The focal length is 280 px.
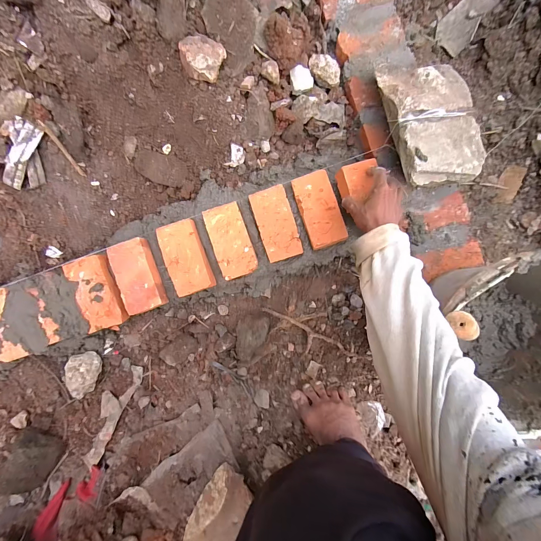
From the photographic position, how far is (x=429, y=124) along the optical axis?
49.1 centimetres

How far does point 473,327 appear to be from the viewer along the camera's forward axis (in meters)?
0.35

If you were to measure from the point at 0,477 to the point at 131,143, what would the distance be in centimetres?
76.4

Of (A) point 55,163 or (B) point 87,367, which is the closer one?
(A) point 55,163

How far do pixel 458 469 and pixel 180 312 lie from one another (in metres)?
0.58

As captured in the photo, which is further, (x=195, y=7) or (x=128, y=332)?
(x=128, y=332)

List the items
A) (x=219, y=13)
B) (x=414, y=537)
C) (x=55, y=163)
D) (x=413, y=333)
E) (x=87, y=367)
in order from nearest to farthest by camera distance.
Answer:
(x=414, y=537) < (x=413, y=333) < (x=219, y=13) < (x=55, y=163) < (x=87, y=367)

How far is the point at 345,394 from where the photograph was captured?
1.844 feet

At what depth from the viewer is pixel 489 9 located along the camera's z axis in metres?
0.64

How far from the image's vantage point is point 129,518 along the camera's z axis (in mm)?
465

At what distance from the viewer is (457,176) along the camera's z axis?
20.52 inches

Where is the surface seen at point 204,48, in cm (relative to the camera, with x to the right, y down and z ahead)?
(-11.3, -38.1, 47.9)

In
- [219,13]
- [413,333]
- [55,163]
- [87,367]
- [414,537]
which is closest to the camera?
[414,537]

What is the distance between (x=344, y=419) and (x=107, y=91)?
2.443ft

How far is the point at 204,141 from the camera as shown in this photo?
1.909ft

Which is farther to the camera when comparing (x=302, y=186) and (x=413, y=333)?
(x=302, y=186)

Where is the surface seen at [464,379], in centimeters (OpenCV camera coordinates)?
(17.3, 9.7, 25.0)

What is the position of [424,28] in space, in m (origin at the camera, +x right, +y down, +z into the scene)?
(0.377, -0.593, 0.686)

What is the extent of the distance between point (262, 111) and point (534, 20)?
0.61 metres

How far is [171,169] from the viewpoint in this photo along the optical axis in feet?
1.95

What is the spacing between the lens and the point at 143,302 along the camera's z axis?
59.5 centimetres

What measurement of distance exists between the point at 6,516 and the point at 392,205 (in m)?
1.01

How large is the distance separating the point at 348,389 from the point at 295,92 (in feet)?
2.08
